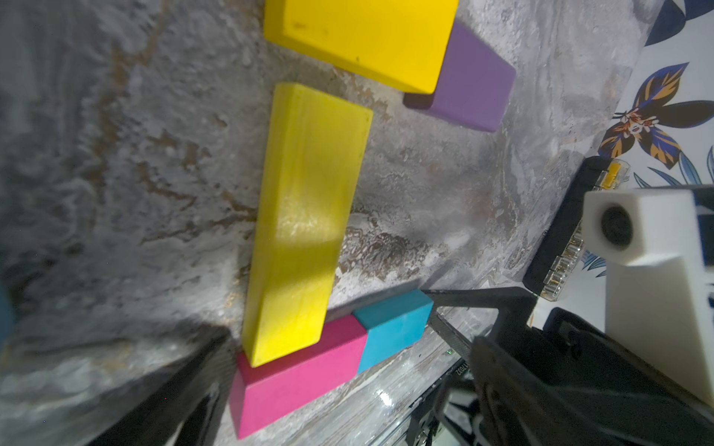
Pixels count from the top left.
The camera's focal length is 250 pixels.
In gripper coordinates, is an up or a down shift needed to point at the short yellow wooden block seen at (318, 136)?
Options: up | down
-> up
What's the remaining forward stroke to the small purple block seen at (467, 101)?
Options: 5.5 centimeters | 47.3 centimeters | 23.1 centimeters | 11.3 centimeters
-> 5.5 centimeters
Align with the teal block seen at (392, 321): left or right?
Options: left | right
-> right
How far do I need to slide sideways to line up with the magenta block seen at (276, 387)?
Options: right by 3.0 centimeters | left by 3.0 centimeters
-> left by 3.0 centimeters
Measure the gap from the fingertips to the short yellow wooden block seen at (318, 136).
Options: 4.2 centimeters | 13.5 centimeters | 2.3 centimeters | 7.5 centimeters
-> 7.5 centimeters
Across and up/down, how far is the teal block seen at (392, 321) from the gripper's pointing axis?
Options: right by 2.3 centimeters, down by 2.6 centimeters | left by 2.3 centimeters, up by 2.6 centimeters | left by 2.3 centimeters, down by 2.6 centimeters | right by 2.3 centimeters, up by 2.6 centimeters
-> right by 2.3 centimeters, down by 2.6 centimeters
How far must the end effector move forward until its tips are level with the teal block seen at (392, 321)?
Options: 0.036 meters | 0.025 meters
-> 0.036 meters
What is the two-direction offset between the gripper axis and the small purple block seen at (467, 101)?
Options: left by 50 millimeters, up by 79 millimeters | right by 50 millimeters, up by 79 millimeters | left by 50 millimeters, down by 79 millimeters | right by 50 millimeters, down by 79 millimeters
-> right by 50 millimeters, up by 79 millimeters
